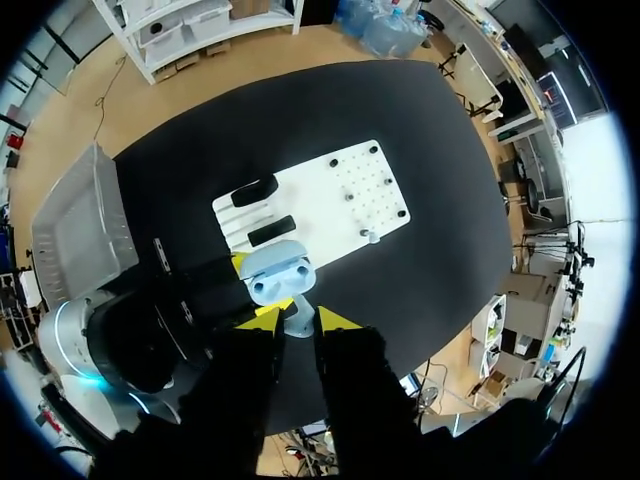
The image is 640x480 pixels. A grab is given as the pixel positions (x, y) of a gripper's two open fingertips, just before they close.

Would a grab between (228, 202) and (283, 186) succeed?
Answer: Yes

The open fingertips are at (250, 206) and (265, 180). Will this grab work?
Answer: No

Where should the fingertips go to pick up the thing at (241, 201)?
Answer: [[249, 179], [262, 209]]

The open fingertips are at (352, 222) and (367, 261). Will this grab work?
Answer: No

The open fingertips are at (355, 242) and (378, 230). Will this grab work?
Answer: Yes

